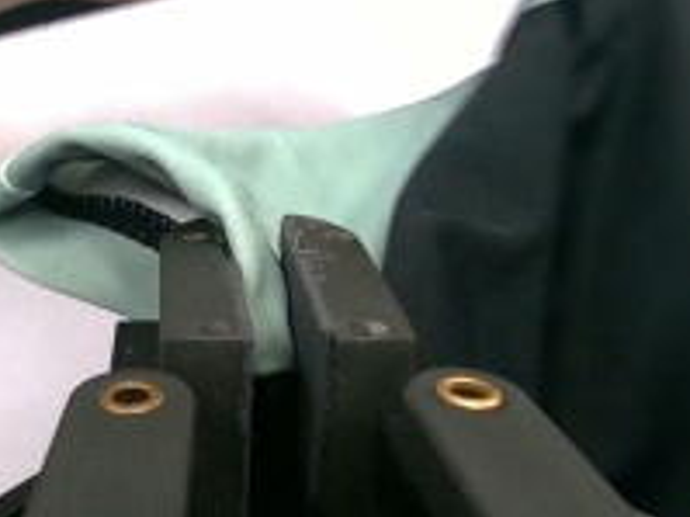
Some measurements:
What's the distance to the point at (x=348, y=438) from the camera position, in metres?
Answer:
0.086 metres.
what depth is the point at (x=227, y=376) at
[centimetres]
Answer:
8.2 centimetres.
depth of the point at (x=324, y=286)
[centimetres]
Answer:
9.5 centimetres.
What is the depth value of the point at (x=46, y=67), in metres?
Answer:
0.340 metres.
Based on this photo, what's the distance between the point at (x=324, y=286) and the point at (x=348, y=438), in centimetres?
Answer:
1.9 centimetres.
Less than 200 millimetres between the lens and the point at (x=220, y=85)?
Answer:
No.
